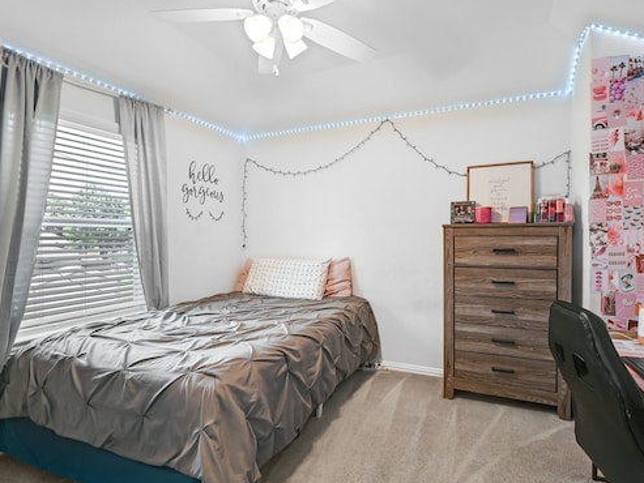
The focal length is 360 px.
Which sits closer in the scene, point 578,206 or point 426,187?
point 578,206

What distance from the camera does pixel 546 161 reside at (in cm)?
257

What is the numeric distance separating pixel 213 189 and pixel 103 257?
3.78 ft

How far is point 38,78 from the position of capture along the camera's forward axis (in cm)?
216

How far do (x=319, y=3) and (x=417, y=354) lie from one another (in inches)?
103

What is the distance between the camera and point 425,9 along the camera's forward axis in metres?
1.73

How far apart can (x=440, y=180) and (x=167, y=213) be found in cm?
226

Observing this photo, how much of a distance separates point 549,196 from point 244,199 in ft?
9.14

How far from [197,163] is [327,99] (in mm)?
1304

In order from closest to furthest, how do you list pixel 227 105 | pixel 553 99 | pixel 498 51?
pixel 498 51 < pixel 553 99 < pixel 227 105

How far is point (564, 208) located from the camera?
2187 millimetres

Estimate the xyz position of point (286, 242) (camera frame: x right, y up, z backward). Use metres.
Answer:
(-0.33, -0.01, -3.59)

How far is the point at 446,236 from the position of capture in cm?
249

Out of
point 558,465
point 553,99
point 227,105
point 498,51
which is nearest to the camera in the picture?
point 558,465

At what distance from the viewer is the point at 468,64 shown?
7.32 feet

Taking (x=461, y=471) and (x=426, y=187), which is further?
(x=426, y=187)

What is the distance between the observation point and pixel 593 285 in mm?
1913

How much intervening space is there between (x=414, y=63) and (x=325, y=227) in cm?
163

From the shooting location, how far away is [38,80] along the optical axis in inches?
85.0

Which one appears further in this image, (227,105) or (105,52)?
(227,105)

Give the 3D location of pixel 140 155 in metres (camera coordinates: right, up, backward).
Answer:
(-1.29, 0.62, -2.71)

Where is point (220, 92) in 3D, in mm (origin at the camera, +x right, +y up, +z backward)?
(-748, 1122, -2762)

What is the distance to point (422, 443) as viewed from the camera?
6.49 feet
